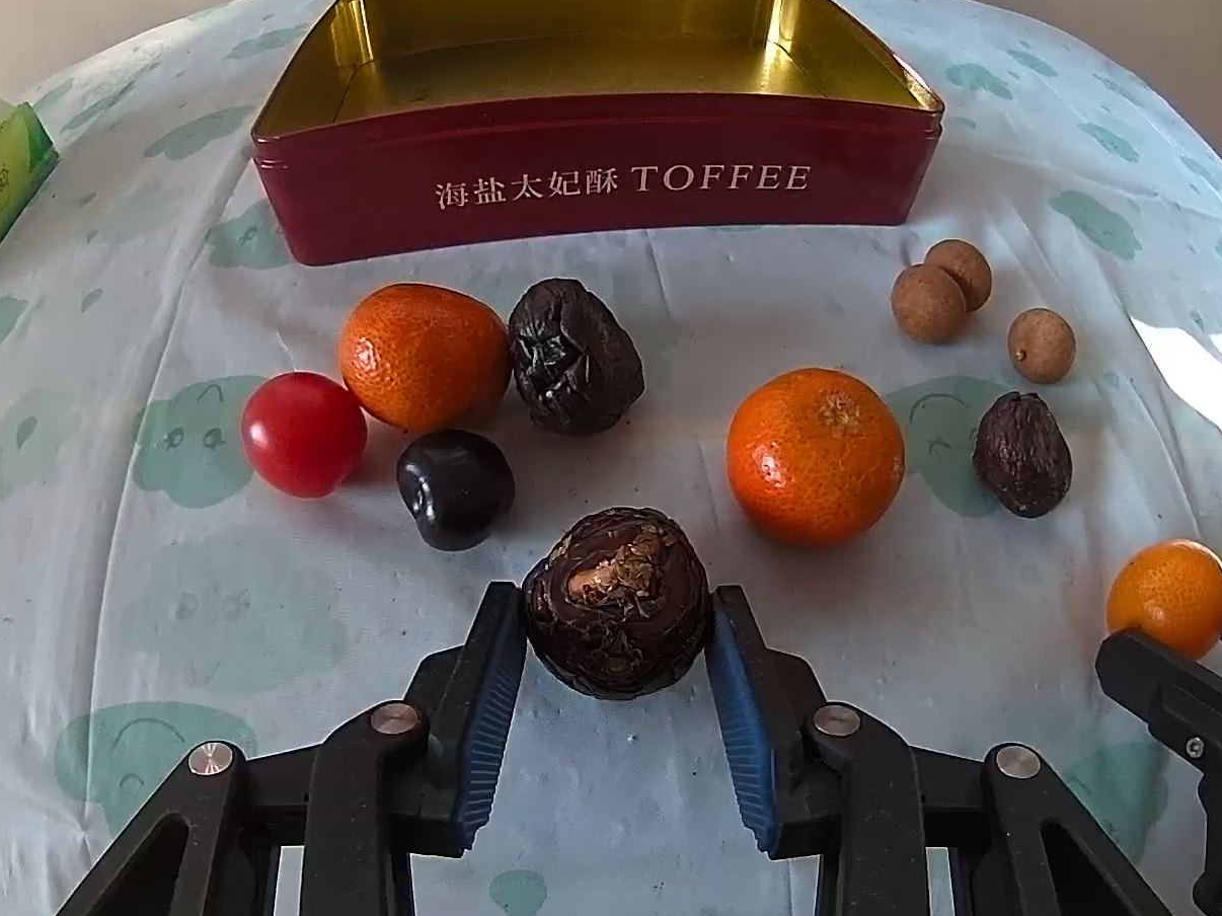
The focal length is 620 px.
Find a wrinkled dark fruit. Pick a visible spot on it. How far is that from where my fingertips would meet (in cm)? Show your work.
Where the fingertips would meet: at (611, 599), depth: about 13.1 cm
Wrinkled dark fruit: at (614, 614), depth: about 10.5 cm
Forward = object depth - fingertip depth = 10.5 - 13.1 = -2.6 cm
Right of the fingertips: about 0.1 cm
Down from the fingertips: about -0.4 cm
Straight-line distance = sqrt(forward^2 + right^2 + down^2) = sqrt((-2.6)^2 + 0.1^2 + (-0.4)^2) = 2.6 cm
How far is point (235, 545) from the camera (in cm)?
13.7
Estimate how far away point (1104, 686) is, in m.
0.108
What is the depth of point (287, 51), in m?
0.299
